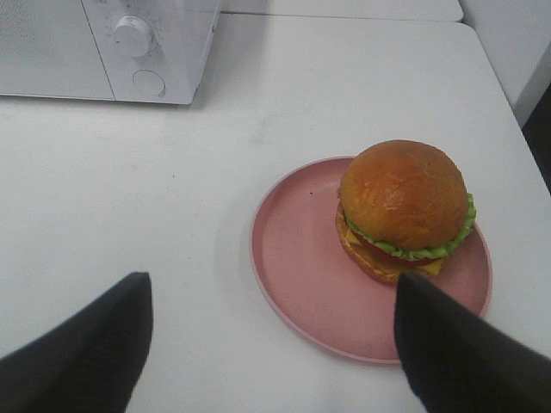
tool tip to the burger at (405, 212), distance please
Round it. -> around 9in
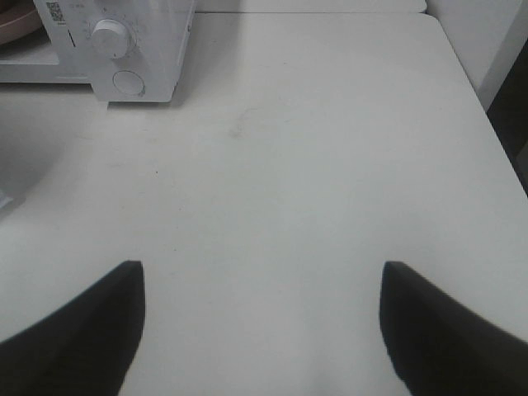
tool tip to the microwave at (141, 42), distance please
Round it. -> around 16in
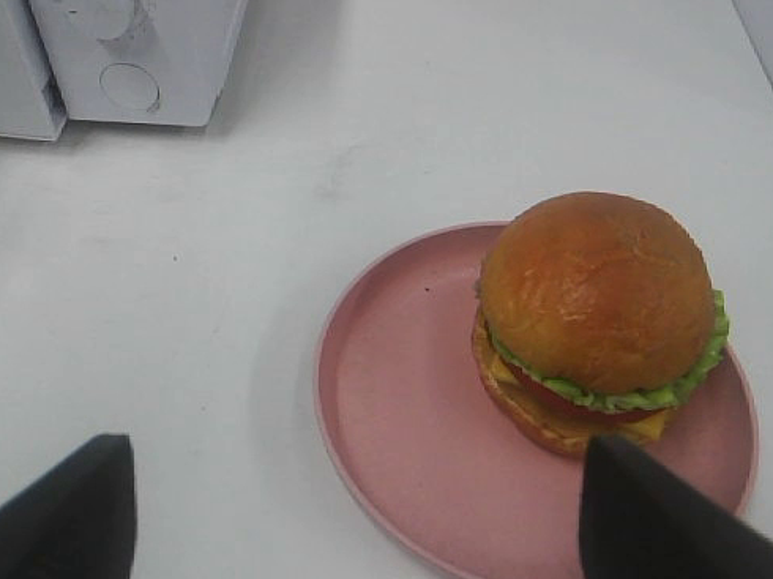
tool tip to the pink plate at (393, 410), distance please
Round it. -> around 11in
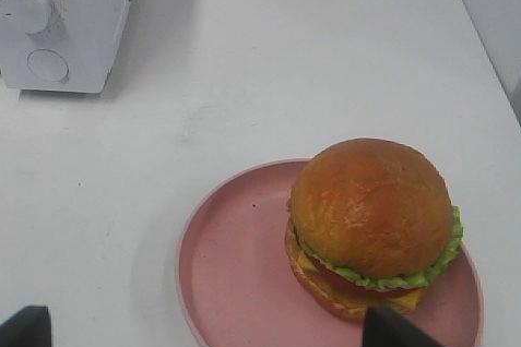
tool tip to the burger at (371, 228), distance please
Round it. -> around 8in
